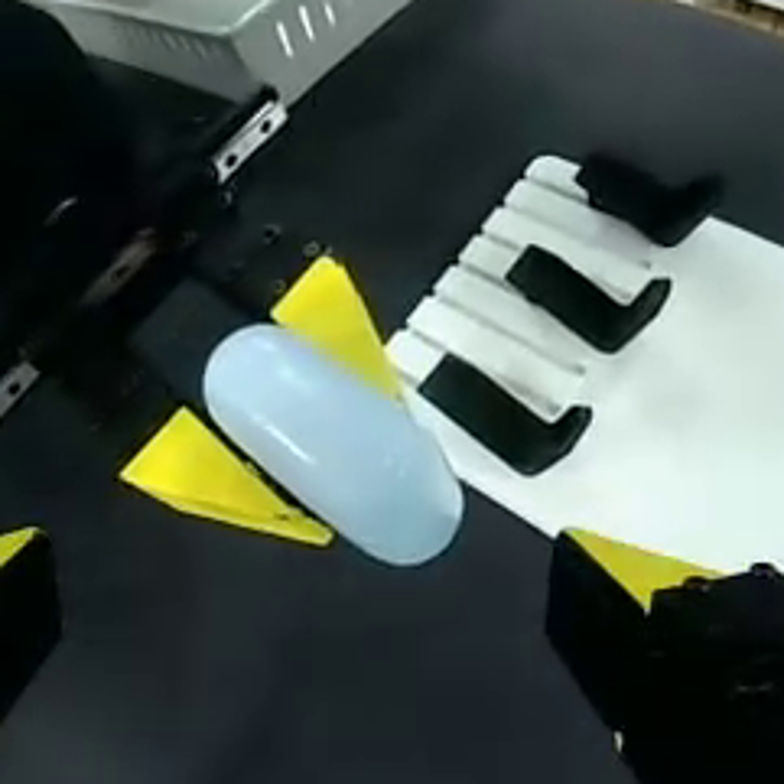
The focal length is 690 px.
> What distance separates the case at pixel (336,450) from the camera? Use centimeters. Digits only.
11.1
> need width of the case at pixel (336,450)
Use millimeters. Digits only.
23
